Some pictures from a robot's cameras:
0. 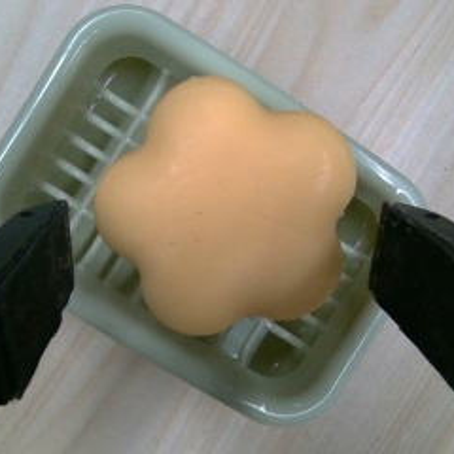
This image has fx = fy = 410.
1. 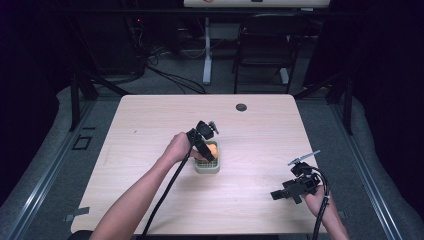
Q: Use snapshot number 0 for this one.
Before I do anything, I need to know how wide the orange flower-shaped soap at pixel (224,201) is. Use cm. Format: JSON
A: {"answer_cm": 5.3}
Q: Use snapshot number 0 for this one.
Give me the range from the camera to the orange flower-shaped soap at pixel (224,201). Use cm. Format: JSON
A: {"answer_cm": 8.0}
